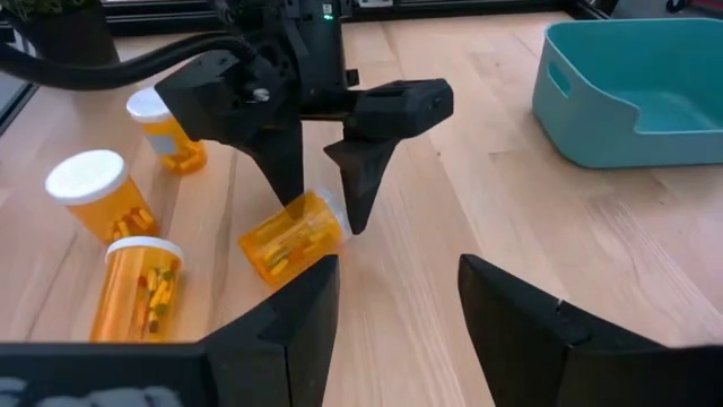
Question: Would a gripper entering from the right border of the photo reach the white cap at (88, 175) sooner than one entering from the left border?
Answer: no

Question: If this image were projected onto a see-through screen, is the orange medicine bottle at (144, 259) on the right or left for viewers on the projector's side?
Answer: left

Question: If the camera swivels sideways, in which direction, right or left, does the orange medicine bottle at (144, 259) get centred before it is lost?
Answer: left

